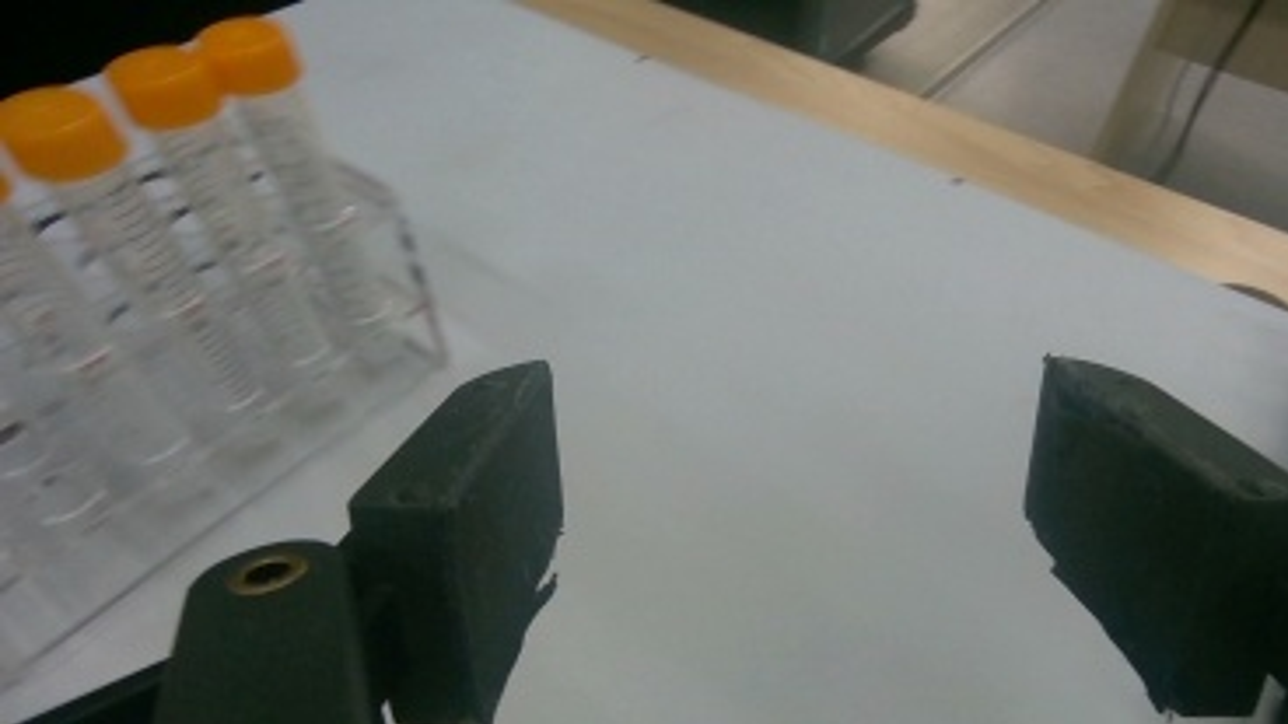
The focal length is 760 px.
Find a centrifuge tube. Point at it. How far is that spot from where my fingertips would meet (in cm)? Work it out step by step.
Where the fingertips would meet: pixel (801, 464), depth ≈ 11.2 cm
Centrifuge tube: pixel (162, 78), depth ≈ 17.2 cm
Ahead = object depth - fingertip depth = 17.2 - 11.2 = 6.0 cm
Right of the fingertips ≈ -14.0 cm
Down from the fingertips ≈ -8.4 cm
Straight-line distance = √(ahead² + right² + down²) = √(6.0² + (-14.0)² + (-8.4)²) = 17.4 cm
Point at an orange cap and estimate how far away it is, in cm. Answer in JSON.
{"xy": [64, 141], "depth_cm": 15.8}
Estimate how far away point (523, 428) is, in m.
0.086
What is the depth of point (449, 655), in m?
0.071
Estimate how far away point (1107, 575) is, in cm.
8.6
